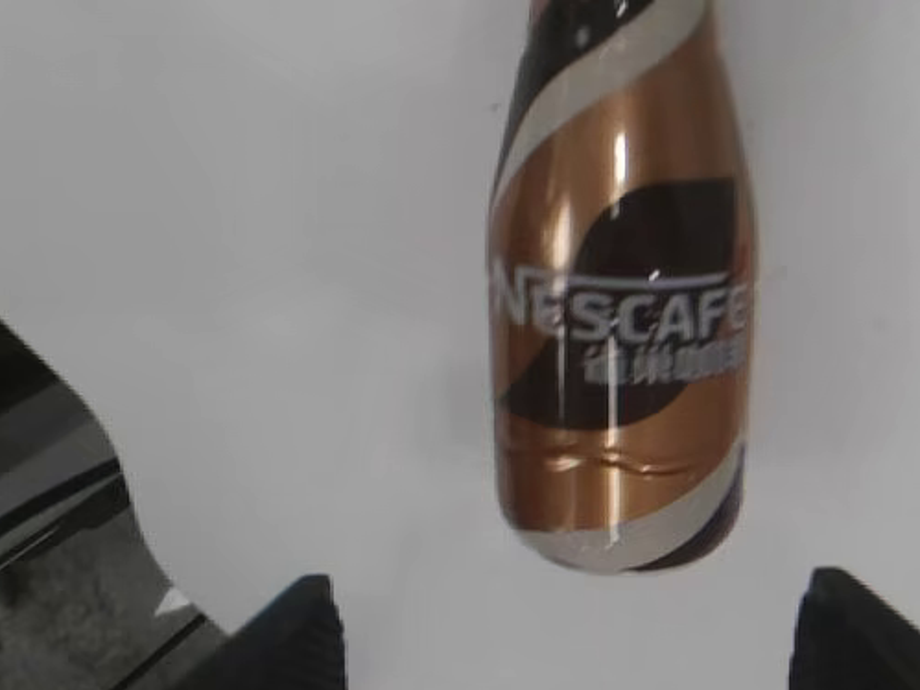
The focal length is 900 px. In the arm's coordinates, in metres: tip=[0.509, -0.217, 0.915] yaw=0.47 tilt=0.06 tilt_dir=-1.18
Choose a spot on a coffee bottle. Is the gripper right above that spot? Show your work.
Coffee bottle: pixel (620, 296)
Going straight down, the gripper lands at: (560, 385)
Error right in the picture ~ 0.012 m
Error up in the picture ~ 0.019 m
Picture right, in the arm's axes = (cos(yaw), sin(yaw)) = (cos(0.47), sin(0.47)) = (0.892, 0.453)
Picture up, in the arm's axes = (-sin(yaw), cos(yaw)) = (-0.453, 0.892)
Move = error right * picture right + error up * picture up = 0.012 * (0.892, 0.453) + 0.019 * (-0.453, 0.892) = (0.002, 0.022) m
Target = tip + move = (0.509, -0.217) + (0.002, 0.022) = (0.511, -0.195) m
Distance to move = sqrt(0.002**2 + 0.022**2) = 0.022 m
Lined up (within 0.02 m)? 0.022 >= 0.02, so no
